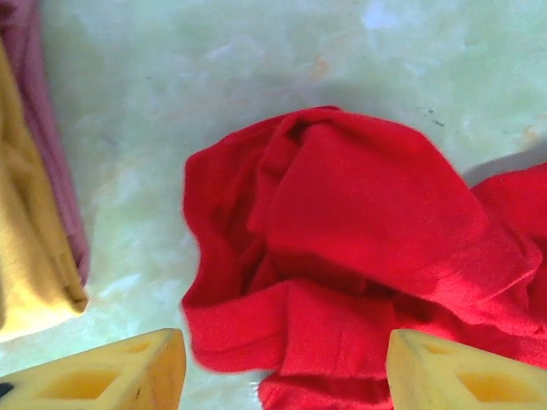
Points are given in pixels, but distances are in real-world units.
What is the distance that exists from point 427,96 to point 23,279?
233 millimetres

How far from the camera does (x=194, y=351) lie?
15.5 cm

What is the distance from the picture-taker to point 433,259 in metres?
0.151

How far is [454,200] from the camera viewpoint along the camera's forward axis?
16.0cm

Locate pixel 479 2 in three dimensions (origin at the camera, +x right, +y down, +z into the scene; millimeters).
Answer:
(113, -111, 204)

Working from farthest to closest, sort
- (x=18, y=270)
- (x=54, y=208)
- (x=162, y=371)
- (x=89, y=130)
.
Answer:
(x=89, y=130) > (x=54, y=208) > (x=18, y=270) > (x=162, y=371)

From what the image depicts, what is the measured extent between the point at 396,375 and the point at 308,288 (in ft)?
0.233

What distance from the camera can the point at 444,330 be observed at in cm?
17.9

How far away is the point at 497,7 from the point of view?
0.666ft

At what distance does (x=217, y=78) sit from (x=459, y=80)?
5.37 inches

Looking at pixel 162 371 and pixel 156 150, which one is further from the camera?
pixel 156 150

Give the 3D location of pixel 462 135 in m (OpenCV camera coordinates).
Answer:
(0.105, -0.039, 0.207)

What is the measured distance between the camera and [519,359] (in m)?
0.189

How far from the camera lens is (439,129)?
208 millimetres

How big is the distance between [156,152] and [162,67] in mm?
51

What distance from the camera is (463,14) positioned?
0.205 m

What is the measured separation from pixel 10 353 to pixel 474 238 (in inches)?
10.89

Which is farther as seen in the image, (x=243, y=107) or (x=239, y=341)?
(x=243, y=107)

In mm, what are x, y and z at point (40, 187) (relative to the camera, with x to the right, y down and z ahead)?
(-124, -9, 202)

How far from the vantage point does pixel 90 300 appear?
234mm

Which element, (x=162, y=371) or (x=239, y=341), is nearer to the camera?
(x=162, y=371)

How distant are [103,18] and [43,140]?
0.081m

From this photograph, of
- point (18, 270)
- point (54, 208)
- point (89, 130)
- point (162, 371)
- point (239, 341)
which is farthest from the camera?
point (89, 130)
